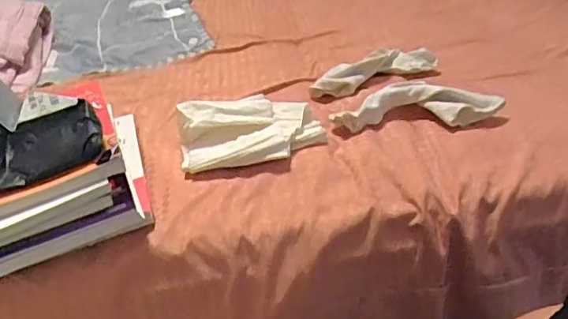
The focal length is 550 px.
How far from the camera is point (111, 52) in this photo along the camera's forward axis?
1009mm

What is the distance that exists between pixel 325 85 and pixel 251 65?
199 mm

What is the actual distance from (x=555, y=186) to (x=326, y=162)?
0.230m

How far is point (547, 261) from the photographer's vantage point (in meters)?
0.557

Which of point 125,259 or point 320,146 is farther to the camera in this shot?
point 320,146

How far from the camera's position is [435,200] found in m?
0.545

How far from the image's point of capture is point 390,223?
538 mm

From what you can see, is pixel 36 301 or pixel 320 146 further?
pixel 320 146

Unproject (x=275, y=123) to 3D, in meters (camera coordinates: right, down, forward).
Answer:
(-0.010, -0.041, 0.631)

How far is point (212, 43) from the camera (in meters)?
1.035

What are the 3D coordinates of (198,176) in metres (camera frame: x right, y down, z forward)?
(-0.091, 0.018, 0.583)

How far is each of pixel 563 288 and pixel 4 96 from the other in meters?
0.598

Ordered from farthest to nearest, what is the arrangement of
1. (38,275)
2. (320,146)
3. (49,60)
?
(49,60), (320,146), (38,275)

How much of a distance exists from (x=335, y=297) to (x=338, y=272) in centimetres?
2.9

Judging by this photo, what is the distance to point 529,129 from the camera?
24.06 inches

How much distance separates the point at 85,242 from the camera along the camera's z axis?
20.49 inches

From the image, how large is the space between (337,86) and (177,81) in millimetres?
261

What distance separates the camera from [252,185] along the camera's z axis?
579mm

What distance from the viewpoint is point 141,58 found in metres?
0.992

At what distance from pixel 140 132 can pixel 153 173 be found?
3.62 inches

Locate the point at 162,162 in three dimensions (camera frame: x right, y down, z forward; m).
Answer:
(-0.140, 0.003, 0.632)

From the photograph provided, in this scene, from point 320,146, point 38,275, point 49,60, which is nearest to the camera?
point 38,275
